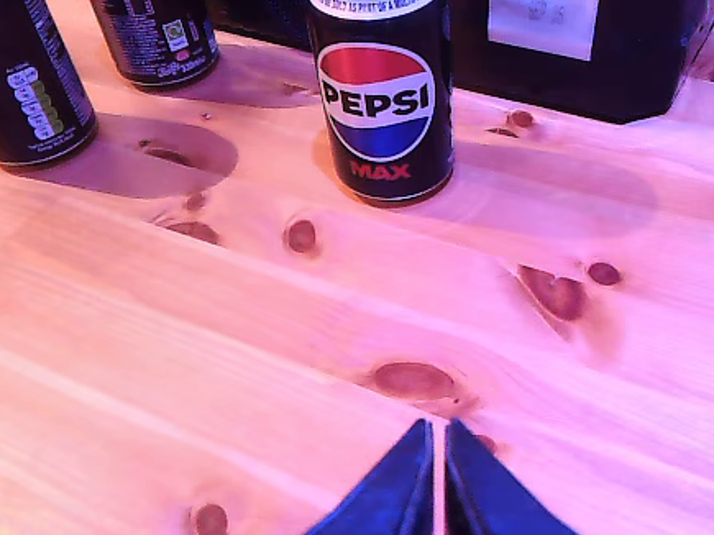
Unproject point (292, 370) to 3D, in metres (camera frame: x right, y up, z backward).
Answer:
(-0.026, -0.042, -0.303)

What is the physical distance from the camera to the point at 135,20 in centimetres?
41.7

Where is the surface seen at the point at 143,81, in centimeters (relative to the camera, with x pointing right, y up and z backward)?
(-12.2, 10.7, -44.6)

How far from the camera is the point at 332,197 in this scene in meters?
0.369

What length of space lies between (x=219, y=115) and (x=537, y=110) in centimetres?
17.6

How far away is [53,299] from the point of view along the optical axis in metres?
0.347

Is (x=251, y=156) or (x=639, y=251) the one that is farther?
(x=251, y=156)

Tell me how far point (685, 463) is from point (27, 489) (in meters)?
0.238

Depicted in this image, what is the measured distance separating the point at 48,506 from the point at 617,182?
27.7 cm

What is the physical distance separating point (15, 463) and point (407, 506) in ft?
0.788

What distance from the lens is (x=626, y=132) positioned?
1.224ft

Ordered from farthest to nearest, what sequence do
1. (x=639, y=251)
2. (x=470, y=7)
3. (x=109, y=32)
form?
(x=109, y=32) > (x=470, y=7) > (x=639, y=251)

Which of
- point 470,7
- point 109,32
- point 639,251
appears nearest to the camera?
point 639,251

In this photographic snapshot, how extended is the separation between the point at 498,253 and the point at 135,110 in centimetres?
23.1

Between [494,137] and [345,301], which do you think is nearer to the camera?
[345,301]

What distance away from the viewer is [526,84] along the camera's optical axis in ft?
1.291

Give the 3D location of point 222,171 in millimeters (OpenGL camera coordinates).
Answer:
(-69, 49, -393)

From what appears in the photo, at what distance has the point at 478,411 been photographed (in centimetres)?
27.8

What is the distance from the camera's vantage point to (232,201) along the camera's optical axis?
0.376 m

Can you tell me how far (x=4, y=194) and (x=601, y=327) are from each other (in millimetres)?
304

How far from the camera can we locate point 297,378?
0.300m

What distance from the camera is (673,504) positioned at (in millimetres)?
243
